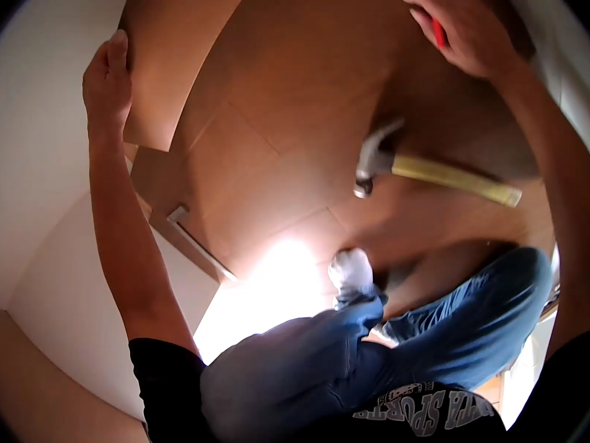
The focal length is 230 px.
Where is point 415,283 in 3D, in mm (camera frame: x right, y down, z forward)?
(295, 152, 492)

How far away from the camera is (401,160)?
278 millimetres

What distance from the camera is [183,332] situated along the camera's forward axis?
25.2cm

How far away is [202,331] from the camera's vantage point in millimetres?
658

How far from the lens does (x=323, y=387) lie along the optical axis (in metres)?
0.188

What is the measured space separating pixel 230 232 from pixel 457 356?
55.5cm

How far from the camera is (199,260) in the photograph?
72.5cm

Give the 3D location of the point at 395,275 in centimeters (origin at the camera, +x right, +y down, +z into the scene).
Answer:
(24.4, 12.9, 50.5)

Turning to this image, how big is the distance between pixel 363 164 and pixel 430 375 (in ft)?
1.147

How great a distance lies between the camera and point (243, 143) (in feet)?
1.173

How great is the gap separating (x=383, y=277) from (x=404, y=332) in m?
0.212

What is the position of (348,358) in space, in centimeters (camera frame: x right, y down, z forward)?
(6.9, 17.6, 25.0)

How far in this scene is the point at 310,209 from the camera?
420 millimetres

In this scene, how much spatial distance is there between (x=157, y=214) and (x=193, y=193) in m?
0.241

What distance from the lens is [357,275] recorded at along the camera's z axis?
0.450 m

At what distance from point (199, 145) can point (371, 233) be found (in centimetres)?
35.9

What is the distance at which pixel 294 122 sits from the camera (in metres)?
0.308
